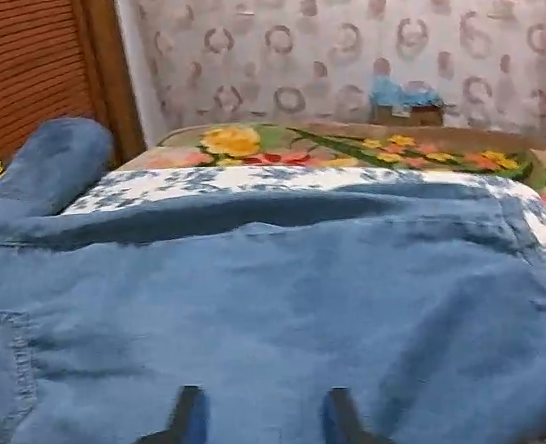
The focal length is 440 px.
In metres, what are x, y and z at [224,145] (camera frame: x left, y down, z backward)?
(0.151, -0.241, -1.450)

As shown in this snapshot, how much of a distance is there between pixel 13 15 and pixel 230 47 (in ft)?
4.42

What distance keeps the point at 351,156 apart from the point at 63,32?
3.123 feet

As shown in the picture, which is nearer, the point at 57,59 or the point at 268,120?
the point at 57,59

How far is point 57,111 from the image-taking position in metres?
1.26

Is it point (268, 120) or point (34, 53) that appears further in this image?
point (268, 120)

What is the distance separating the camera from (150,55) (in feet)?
7.98

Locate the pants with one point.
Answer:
(240, 316)

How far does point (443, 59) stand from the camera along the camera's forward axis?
196.9 cm

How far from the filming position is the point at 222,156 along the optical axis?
1365 mm

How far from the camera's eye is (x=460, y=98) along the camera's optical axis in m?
2.02

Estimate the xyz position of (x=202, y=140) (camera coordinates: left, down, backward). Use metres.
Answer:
(0.230, -0.272, -1.516)

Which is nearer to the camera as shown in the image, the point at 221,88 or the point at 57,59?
the point at 57,59

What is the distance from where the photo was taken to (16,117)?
1.10 meters

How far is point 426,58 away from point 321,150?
1009 millimetres

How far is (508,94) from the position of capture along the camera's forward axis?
1.93m

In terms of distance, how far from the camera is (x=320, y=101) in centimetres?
223.9

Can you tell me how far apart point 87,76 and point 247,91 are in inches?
42.63
